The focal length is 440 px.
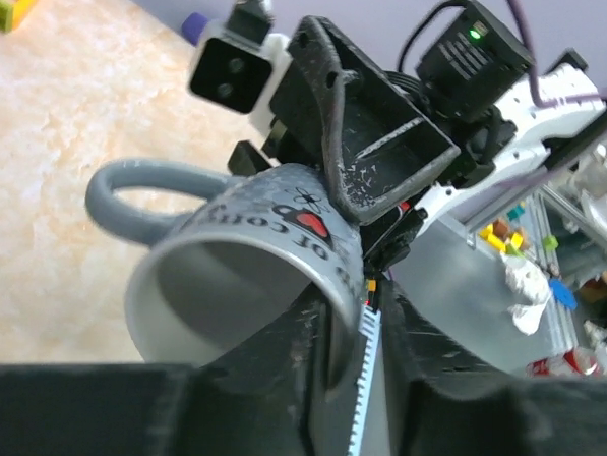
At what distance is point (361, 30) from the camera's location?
0.679 m

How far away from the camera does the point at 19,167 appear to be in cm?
44.2

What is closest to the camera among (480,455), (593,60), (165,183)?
(480,455)

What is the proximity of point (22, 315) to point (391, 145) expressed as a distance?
0.332 m

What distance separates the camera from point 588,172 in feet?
3.956

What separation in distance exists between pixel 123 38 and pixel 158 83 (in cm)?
8.6

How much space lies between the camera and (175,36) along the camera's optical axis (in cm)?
69.4

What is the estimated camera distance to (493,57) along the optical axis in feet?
0.807

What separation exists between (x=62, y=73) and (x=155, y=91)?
0.342 feet

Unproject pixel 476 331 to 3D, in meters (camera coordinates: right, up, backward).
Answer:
(0.276, -0.165, -0.671)

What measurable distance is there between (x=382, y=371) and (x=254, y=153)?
35.7cm

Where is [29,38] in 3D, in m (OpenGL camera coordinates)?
(-0.311, 0.217, -0.541)

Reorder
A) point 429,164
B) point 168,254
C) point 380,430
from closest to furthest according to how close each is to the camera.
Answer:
point 168,254, point 429,164, point 380,430

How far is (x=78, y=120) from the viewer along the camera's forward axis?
20.02 inches

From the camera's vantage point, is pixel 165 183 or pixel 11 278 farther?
pixel 11 278

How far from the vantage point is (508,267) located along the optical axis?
807mm

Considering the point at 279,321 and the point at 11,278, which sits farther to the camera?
the point at 11,278

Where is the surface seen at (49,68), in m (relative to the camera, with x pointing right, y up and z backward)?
(-0.284, 0.179, -0.529)

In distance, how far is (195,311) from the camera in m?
0.155

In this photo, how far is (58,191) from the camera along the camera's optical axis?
17.64 inches

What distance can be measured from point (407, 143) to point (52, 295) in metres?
0.332

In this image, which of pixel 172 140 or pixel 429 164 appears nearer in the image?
pixel 429 164

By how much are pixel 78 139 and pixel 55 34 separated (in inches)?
6.59
